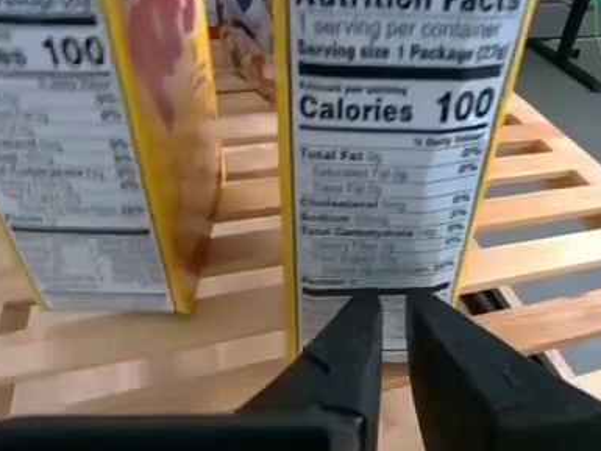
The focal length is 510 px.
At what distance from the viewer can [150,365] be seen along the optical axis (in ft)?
0.461

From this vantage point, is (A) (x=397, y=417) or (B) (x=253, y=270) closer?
(A) (x=397, y=417)

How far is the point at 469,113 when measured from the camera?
86mm

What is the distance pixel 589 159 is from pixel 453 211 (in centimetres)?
16.5

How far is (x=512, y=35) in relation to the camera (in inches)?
3.05

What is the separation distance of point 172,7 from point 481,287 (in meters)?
0.125

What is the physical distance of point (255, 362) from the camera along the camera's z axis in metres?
0.141

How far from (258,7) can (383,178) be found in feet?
0.553

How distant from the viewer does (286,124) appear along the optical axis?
9.1cm

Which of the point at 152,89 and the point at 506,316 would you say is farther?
the point at 506,316

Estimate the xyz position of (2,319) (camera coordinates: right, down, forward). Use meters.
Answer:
(-0.084, 0.027, 0.154)

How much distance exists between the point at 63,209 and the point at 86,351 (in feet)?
0.140

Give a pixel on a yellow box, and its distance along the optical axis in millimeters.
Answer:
(403, 127), 89 millimeters

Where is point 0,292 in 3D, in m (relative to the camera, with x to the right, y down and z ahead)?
(-0.089, 0.020, 0.161)

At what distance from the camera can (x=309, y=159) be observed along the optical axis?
0.095 meters

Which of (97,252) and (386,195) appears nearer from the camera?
(386,195)

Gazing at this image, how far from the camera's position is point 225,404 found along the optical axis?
0.431 ft

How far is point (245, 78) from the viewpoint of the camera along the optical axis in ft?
0.892
